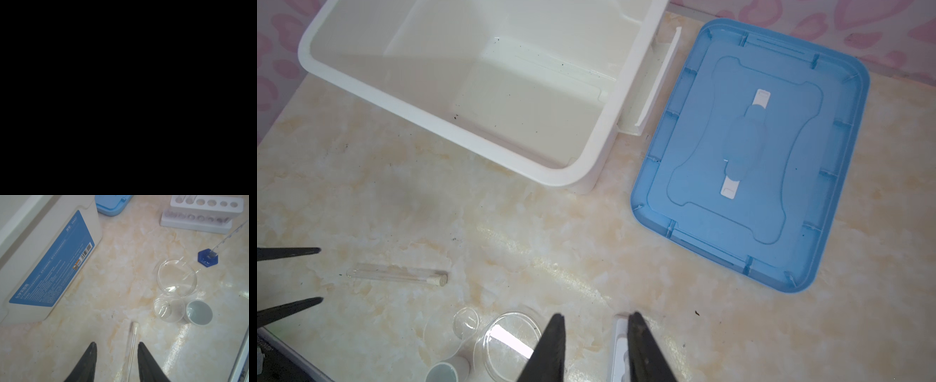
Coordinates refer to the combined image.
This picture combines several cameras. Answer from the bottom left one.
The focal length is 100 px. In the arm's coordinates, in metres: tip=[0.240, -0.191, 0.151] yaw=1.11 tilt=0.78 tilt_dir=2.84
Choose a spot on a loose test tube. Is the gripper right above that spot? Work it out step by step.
Loose test tube: at (133, 337)
Going straight down, the gripper lands at: (124, 333)
Offset right in the picture ≈ 0.018 m
Offset up in the picture ≈ -0.008 m
Picture right, in the arm's axes = (cos(yaw), sin(yaw)) = (cos(1.11), sin(1.11)) = (0.445, 0.896)
Picture up, in the arm's axes = (-sin(yaw), cos(yaw)) = (-0.896, 0.445)
Move = offset right × picture right + offset up × picture up = 0.018 × (0.445, 0.896) + (-0.008) × (-0.896, 0.445) = (0.015, 0.013) m
Target = tip + move = (0.240, -0.191) + (0.015, 0.013) = (0.255, -0.178) m
Distance to move = √(0.015² + 0.013²) = 0.01985 m
Lined up (within 0.02 m)? 0.01985 < 0.02, so yes
